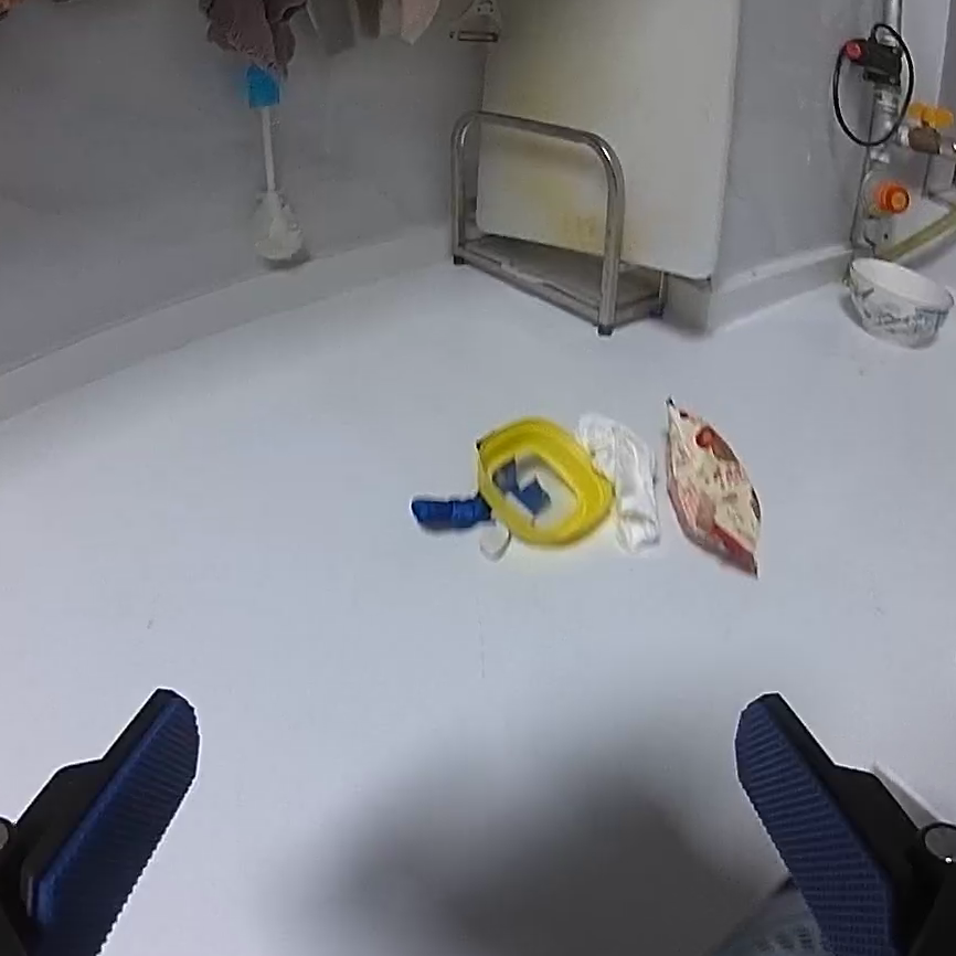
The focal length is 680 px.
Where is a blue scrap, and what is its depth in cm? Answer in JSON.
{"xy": [447, 513], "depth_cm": 36.2}
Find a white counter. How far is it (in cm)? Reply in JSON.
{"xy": [246, 651], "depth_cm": 31.0}
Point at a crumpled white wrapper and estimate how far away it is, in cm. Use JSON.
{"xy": [623, 475], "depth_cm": 37.2}
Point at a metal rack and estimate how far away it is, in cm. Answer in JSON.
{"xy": [614, 232], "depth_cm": 49.3}
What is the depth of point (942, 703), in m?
0.274
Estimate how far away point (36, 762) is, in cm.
25.4
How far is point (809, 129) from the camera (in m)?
0.519
